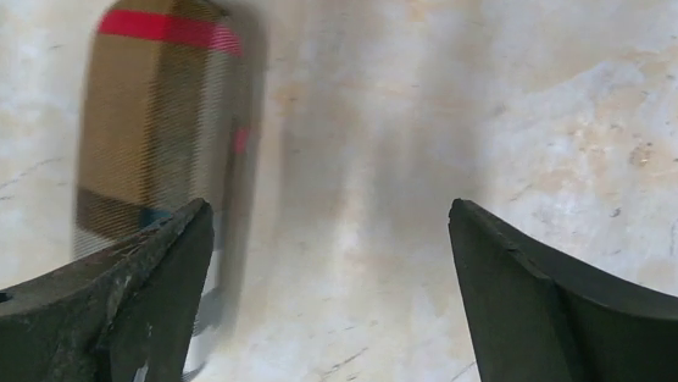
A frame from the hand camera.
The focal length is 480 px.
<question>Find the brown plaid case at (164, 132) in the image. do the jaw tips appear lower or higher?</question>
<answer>lower</answer>
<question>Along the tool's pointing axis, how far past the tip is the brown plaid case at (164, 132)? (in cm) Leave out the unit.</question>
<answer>3.0</answer>
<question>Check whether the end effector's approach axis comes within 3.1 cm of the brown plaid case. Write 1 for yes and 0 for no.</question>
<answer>0</answer>
